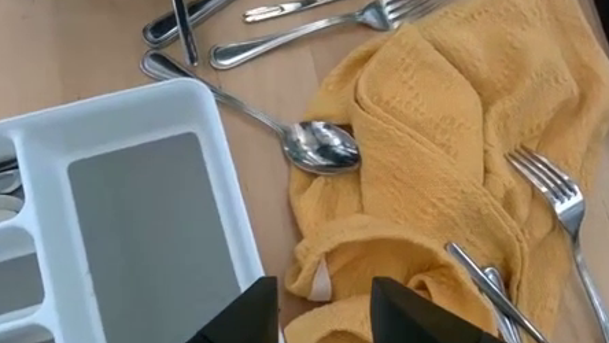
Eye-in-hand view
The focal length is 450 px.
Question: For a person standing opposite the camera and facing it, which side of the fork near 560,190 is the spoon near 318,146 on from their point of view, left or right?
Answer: right

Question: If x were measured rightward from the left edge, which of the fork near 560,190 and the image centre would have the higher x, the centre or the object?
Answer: the object

